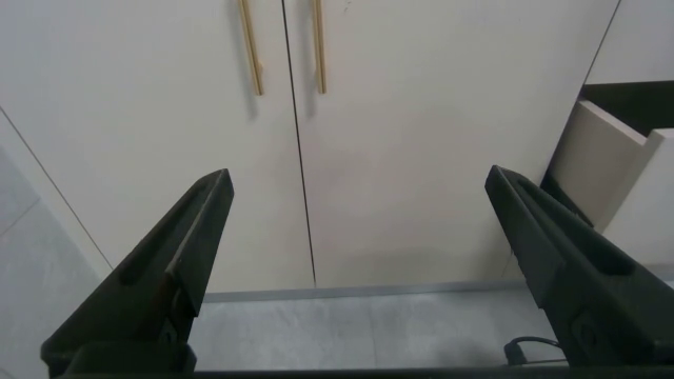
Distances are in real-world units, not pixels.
distance from the spot at (320, 116) to the spot at (270, 27) is roughly 12.8cm
The spot at (98, 245) is more remote from the camera than the spot at (270, 27) by 23.2cm.
The camera is separated from the spot at (320, 116) by 48.0cm.
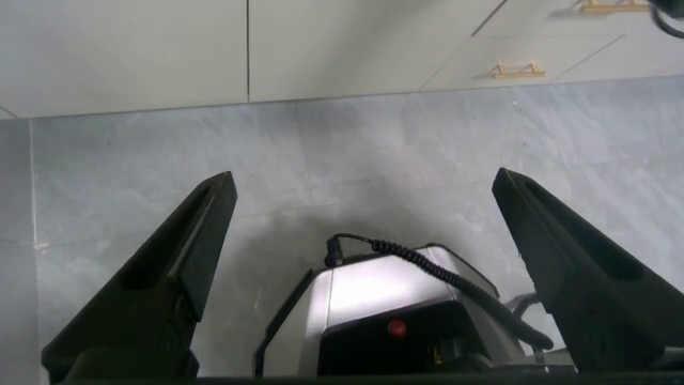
distance from the spot at (199, 171) to the spot at (224, 57) is roughly 29.6cm
The camera is separated from the spot at (224, 57) by 55.3cm.
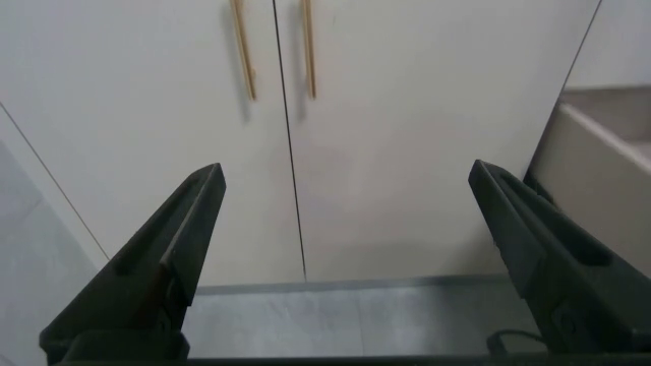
distance from the spot at (237, 208) to the spot at (644, 236) is roughly 55.7cm
The camera is separated from the spot at (272, 49) by 42.1cm.
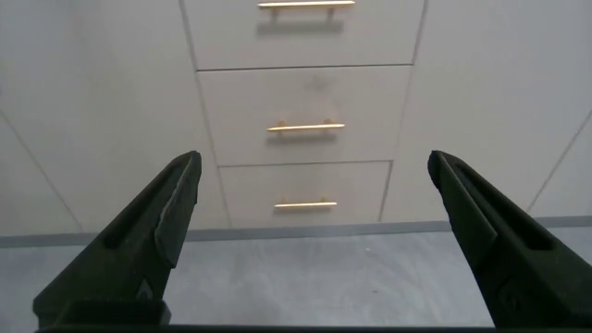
distance from the spot at (120, 178) to the spot at (266, 47) is roughly 45.6cm
The camera is separated from the spot at (392, 223) by 78.5cm.
